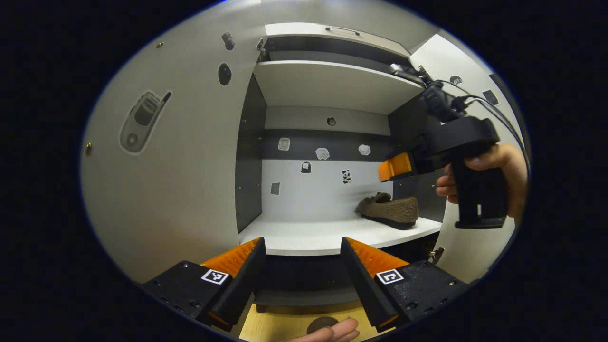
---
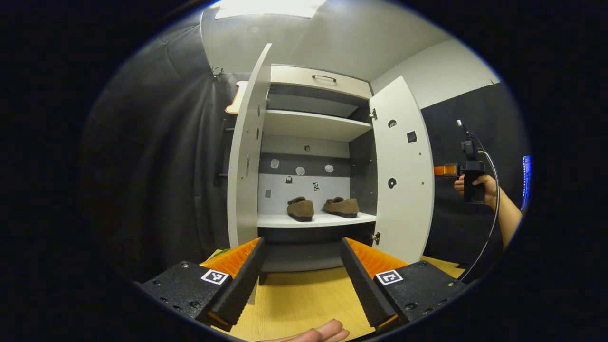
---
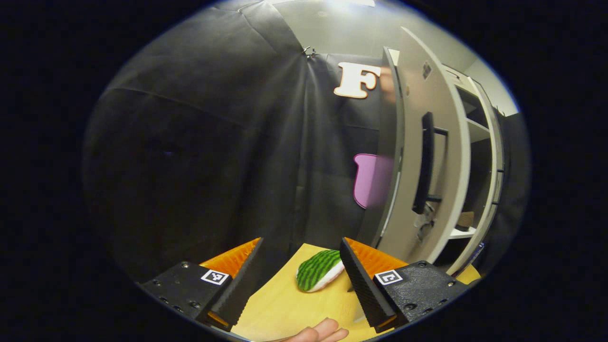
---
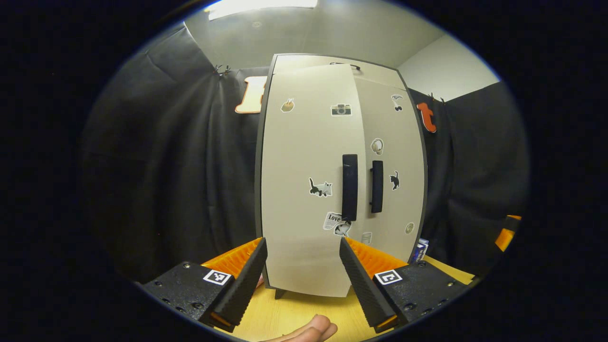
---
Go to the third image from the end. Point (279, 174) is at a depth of 77.0 cm.
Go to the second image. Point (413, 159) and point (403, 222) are 22.7 cm apart.
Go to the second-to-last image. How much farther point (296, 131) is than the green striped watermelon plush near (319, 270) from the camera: 25.7 cm.
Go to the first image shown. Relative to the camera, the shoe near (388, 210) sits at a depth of 33.9 cm.
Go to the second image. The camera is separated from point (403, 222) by 38.6 cm.
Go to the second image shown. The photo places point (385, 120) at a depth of 50.2 cm.
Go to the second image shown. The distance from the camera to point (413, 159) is 37.2 cm.
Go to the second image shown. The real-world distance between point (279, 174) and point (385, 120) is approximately 57.7 cm.
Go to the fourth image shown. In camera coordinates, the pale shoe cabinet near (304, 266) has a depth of 26.4 cm.
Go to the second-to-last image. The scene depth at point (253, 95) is 42.0 cm.
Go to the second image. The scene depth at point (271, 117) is 58.5 cm.
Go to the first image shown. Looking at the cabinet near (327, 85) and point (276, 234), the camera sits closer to point (276, 234).
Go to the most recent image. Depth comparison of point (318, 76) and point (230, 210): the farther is point (230, 210).
